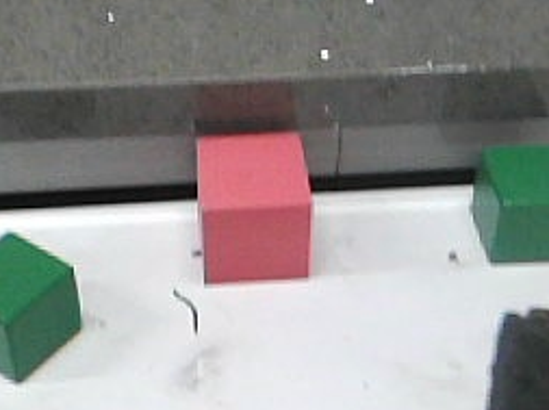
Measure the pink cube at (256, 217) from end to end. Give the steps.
Physical size ≈ 7.9 cm
Endpoints: (251, 136), (260, 279)
Size in pixels = √((260 − 251)² + (279 − 136)²) = 143 px
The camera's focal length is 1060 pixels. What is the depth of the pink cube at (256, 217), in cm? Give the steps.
Depth = focal length × physical size / size in pixels = 1060 × 7.9 / 143 = 58.6 cm
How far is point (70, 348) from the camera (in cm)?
55.9
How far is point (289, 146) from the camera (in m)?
0.59
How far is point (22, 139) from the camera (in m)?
0.61
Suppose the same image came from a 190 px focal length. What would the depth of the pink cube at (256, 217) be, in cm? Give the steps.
Depth = focal length × physical size / size in pixels = 190 × 7.9 / 143 = 10.5 cm
